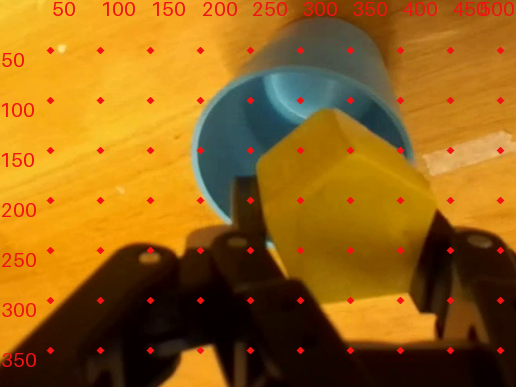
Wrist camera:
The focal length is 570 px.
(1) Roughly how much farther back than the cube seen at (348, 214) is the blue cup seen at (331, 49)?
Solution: Around 6.3 cm, I think.
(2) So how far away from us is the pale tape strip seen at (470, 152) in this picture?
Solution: That's 26.6 cm.
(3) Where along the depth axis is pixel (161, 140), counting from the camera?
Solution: Maybe 29.5 cm.
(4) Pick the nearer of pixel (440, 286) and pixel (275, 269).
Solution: Pixel (275, 269) is in front.
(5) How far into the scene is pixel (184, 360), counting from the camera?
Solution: It's about 39.7 cm away.
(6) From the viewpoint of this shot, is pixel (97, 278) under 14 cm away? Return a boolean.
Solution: true
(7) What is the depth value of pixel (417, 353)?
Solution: Approximately 9.8 cm.
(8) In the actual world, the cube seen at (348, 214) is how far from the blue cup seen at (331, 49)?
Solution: About 8.4 cm.
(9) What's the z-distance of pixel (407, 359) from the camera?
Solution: Roughly 9.6 cm from the viewpoint.
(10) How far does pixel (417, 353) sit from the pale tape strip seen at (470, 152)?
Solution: About 18.8 cm apart.
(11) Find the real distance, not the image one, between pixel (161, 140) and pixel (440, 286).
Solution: About 18.9 cm, straight-line.
